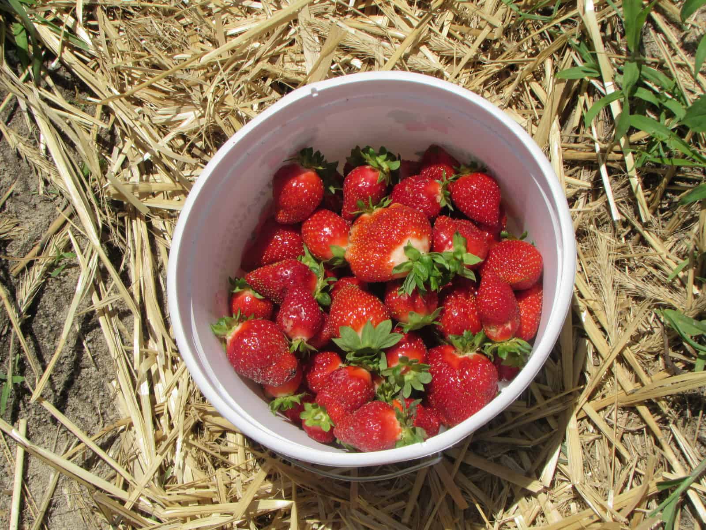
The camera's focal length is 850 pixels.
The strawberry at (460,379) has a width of 3.5 cm.
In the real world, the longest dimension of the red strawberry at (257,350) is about 5.0 cm.
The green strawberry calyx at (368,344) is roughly 3.4 cm across.
